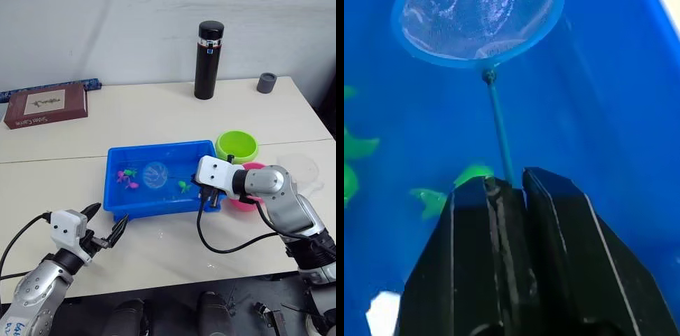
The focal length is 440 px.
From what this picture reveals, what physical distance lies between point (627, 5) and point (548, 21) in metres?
0.052

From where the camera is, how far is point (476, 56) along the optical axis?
0.186 meters

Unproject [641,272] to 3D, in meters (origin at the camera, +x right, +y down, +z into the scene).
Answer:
(0.019, 0.015, 0.067)

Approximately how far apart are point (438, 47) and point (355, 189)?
0.228ft

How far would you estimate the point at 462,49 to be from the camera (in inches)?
7.35

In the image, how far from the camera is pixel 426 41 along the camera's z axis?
187 mm

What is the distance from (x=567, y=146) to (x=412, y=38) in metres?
0.100

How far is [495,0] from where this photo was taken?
190mm

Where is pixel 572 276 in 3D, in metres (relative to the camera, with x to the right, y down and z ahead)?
(0.008, 0.015, 0.062)

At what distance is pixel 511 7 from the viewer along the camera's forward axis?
0.626 feet

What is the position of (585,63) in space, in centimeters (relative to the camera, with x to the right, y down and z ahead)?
(4.0, -5.8, 24.6)

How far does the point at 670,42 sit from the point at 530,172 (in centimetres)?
14.9

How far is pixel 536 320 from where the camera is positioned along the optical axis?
0.064 metres

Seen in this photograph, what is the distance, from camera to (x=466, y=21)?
19.0 cm

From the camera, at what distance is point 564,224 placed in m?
0.069

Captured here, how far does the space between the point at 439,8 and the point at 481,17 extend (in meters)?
0.019

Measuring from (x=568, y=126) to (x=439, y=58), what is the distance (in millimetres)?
88

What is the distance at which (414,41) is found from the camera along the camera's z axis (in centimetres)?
18.6
